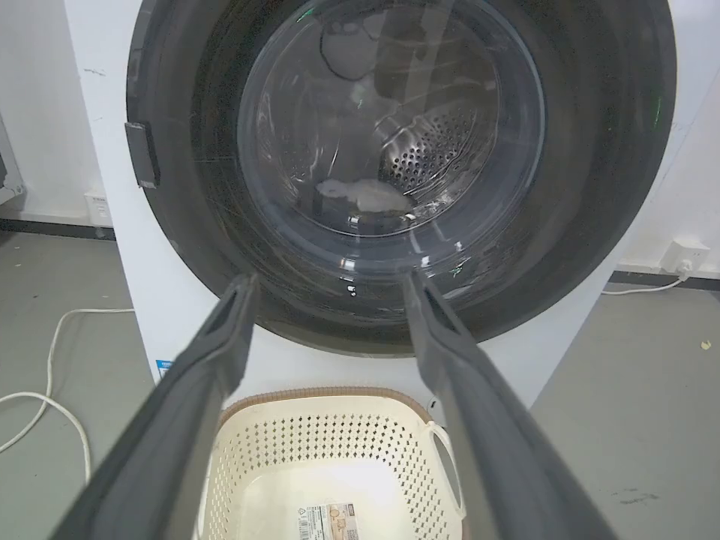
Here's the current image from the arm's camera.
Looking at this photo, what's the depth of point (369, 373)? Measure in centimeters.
56.1
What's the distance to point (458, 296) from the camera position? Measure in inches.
17.1
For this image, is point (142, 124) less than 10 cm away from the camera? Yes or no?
no
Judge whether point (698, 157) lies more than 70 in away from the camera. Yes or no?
no
